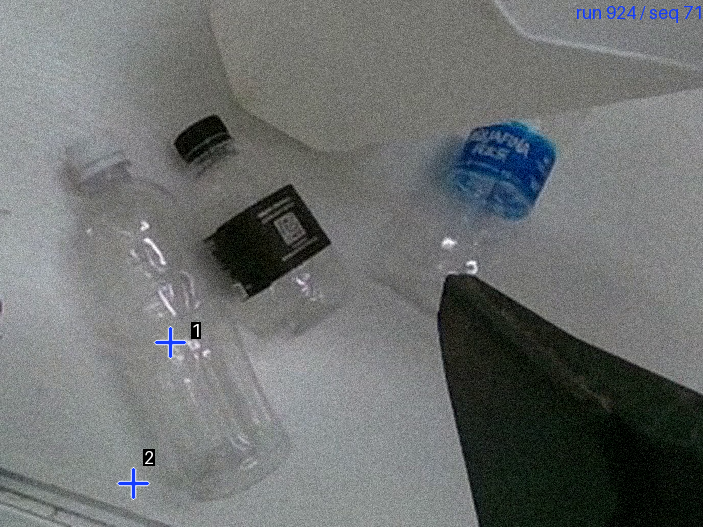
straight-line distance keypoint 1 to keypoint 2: 9.7 cm
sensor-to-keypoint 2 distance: 46.4 cm
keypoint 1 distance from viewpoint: 42.8 cm
